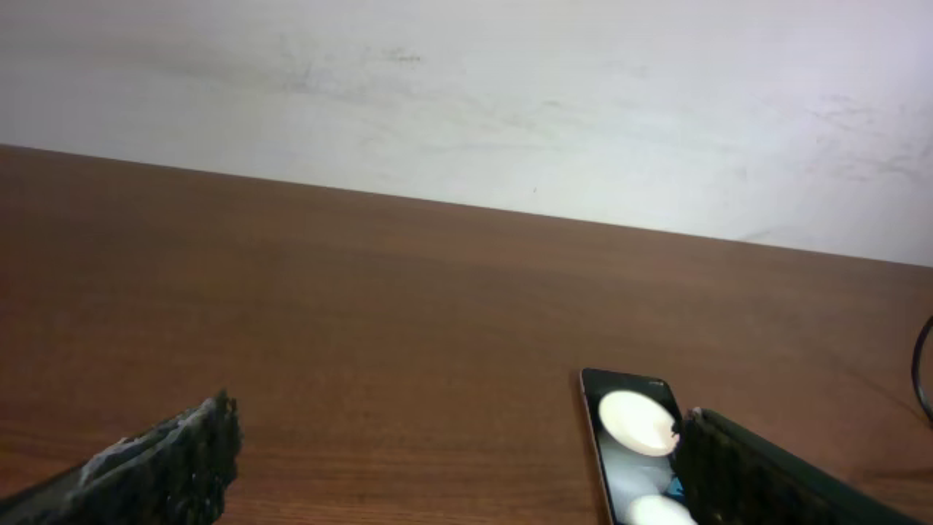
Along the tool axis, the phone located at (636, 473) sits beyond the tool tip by 13.7 centimeters.
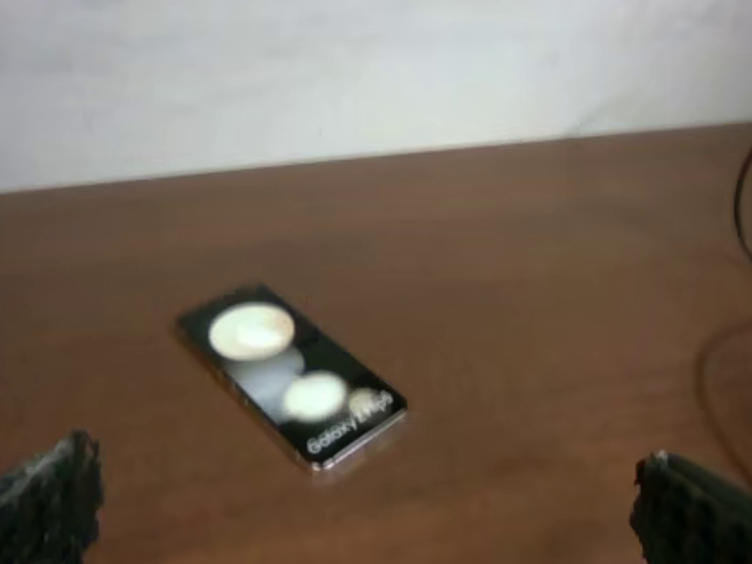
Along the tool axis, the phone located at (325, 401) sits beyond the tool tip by 20.2 centimeters.
